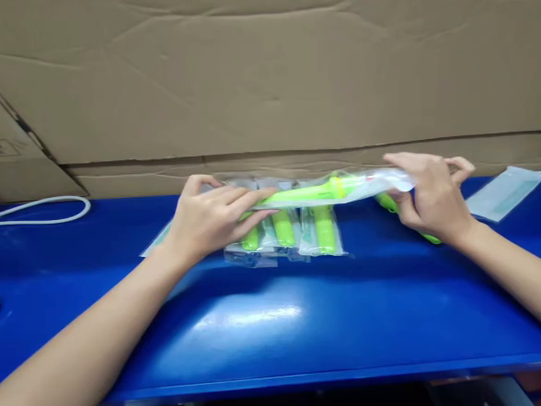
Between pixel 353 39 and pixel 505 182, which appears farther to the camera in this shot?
pixel 505 182

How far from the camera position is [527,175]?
49.4 centimetres

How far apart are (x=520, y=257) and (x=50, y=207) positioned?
66.8cm

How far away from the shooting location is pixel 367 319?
27.3 cm

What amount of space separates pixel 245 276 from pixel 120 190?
350 millimetres

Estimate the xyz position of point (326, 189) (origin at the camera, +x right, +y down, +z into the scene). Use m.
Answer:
(0.061, -0.017, 0.311)

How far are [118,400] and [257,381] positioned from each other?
0.393 feet

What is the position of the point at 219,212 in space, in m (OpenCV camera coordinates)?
(-0.049, 0.014, 0.290)

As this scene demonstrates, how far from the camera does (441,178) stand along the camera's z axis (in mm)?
284

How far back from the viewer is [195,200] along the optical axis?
0.30 metres

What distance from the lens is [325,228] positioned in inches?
15.26

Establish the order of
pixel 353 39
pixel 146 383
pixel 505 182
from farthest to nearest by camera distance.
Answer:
pixel 505 182
pixel 353 39
pixel 146 383

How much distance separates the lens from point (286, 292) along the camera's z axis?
12.67 inches

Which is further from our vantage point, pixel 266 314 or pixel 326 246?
pixel 326 246

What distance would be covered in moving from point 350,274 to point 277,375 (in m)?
0.16

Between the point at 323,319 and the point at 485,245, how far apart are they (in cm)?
20.1

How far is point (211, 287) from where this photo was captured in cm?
33.9

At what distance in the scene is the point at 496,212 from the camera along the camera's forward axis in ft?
1.37

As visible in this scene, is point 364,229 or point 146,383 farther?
point 364,229

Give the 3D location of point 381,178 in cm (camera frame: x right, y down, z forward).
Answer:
(11.1, -3.2, 28.9)

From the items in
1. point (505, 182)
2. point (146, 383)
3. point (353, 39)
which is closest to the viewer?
point (146, 383)

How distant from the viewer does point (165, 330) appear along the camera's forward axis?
29.0cm

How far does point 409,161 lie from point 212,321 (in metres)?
0.29
